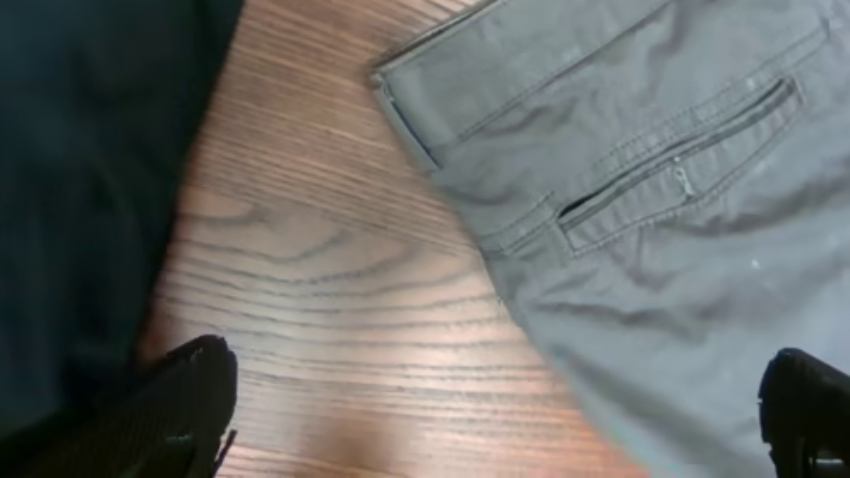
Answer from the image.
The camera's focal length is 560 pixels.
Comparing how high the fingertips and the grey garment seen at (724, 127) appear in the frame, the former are lower.
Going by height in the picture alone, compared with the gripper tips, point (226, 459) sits lower.
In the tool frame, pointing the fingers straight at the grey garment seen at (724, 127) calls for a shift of 107 millimeters right and 27 millimeters down.
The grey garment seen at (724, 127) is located 210 millimeters from the end effector's fingertips.
